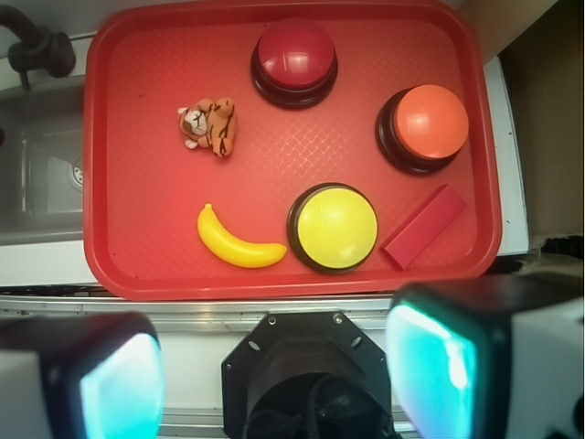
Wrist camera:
[INFO] yellow banana position in the image: (x=236, y=243)
[INFO] pixel of the red tray: (x=146, y=247)
[INFO] measured depth of the red button @ (x=294, y=60): 26.6cm
